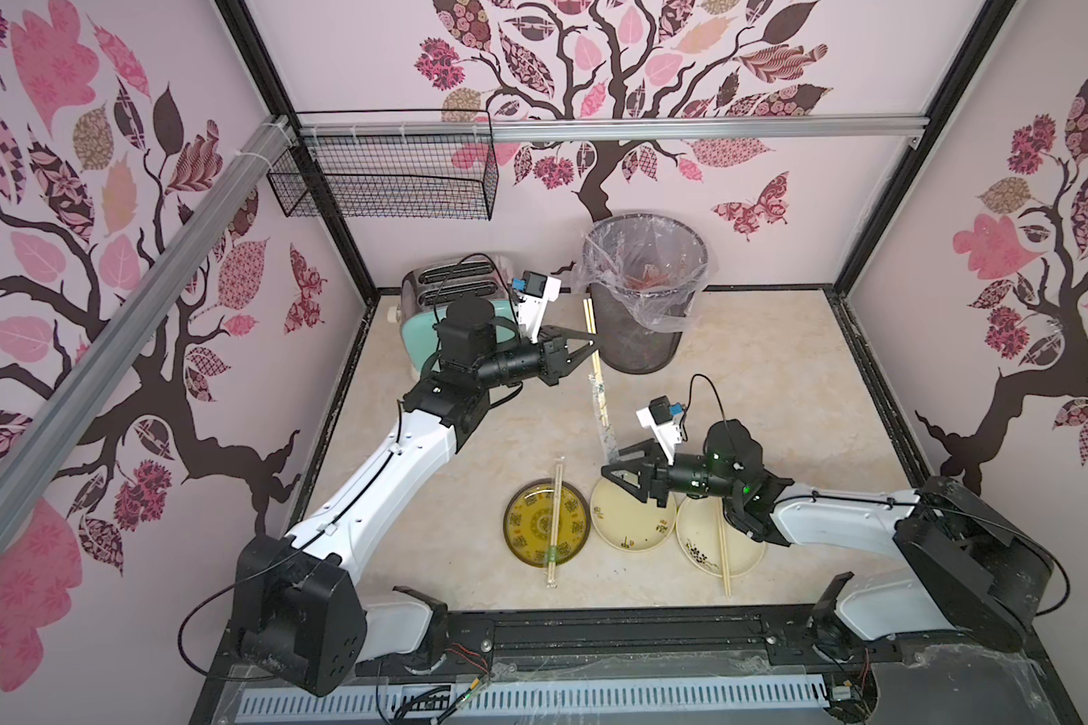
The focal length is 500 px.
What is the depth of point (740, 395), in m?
1.05
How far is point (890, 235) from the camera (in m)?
1.11
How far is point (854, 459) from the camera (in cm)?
95.4
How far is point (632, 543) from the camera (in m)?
0.84
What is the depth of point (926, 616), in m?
0.52
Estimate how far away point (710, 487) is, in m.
0.70
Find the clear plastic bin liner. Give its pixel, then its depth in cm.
(655, 265), 107.0 cm
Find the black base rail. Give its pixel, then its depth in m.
(608, 637), 0.766 m
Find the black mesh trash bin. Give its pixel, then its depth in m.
(644, 272), 1.094 m
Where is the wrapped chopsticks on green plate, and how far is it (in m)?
(558, 492), 0.884 m
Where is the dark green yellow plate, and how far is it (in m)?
(529, 513), 0.883 m
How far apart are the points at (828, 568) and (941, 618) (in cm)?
34.7
